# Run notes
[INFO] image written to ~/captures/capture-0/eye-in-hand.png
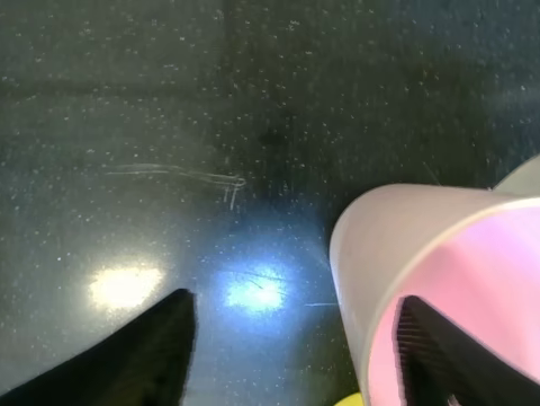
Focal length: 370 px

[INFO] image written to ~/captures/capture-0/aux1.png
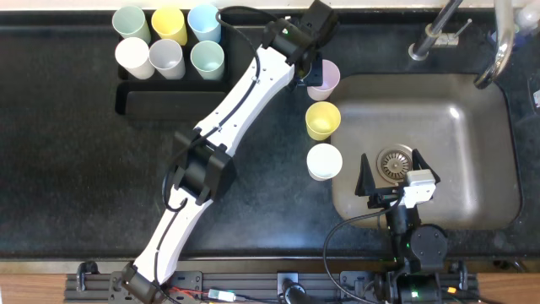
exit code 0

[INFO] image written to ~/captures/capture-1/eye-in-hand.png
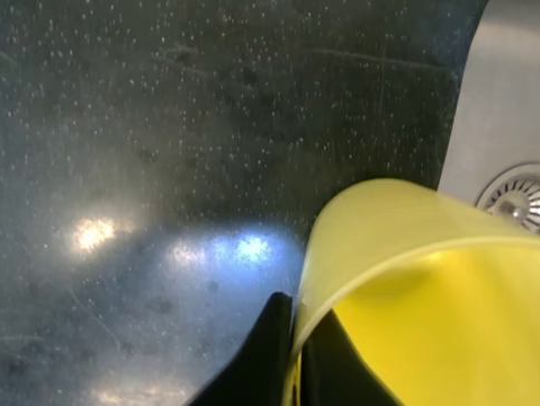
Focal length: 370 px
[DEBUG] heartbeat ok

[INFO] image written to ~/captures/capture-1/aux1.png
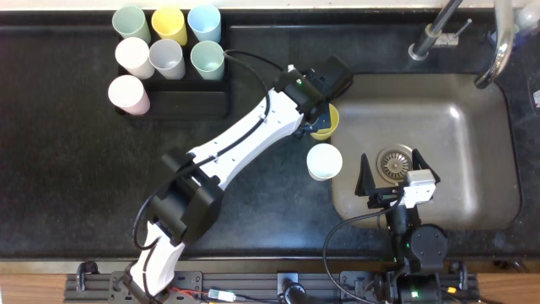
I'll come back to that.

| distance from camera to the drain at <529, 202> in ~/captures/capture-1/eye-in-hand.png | 157 millimeters |
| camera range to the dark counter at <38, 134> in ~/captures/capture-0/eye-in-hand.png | 140 millimeters |
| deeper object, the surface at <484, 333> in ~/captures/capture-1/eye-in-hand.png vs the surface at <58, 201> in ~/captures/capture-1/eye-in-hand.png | the surface at <58, 201> in ~/captures/capture-1/eye-in-hand.png |
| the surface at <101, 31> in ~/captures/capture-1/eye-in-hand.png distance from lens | 127 millimeters |
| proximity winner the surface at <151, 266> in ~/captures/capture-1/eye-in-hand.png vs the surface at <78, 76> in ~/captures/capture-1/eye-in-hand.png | the surface at <78, 76> in ~/captures/capture-1/eye-in-hand.png |
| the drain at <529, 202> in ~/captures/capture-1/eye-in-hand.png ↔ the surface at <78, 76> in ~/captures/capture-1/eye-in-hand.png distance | 189 millimeters |
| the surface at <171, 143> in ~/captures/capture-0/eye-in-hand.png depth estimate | 146 millimeters |
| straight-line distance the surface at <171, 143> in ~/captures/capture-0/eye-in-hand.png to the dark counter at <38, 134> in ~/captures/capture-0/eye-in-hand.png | 49 millimeters |
